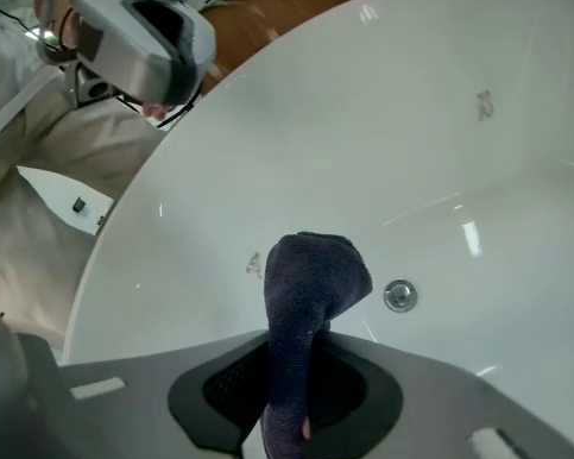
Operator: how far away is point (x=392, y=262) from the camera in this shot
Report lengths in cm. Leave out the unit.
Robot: 36.9
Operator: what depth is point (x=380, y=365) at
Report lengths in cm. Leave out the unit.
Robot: 5.4
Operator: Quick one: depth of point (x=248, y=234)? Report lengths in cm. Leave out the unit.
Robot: 27.0
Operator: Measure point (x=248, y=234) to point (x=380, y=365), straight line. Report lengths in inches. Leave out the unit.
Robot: 9.5
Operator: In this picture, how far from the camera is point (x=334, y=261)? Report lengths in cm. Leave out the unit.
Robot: 9.4
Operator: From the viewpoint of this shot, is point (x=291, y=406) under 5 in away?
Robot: yes
